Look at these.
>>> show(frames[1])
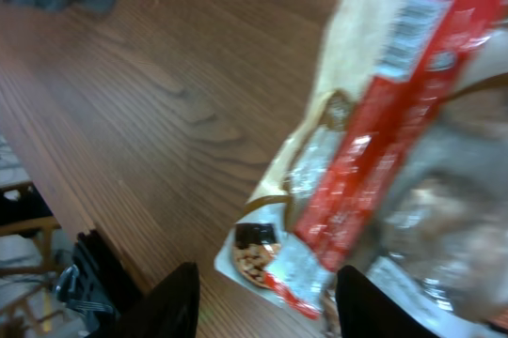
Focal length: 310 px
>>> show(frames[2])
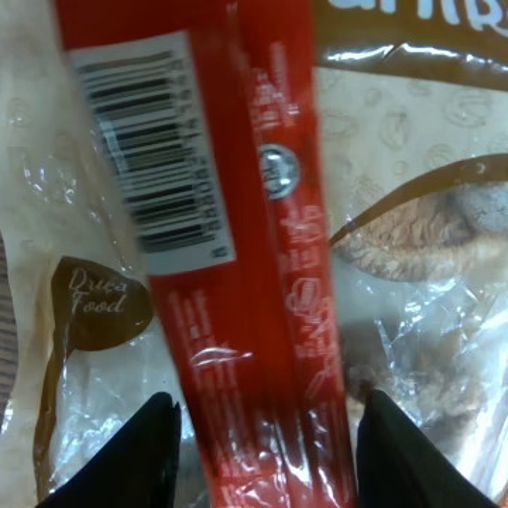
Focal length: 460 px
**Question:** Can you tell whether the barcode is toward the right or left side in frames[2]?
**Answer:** left

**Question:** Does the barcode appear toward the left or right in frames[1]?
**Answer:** right

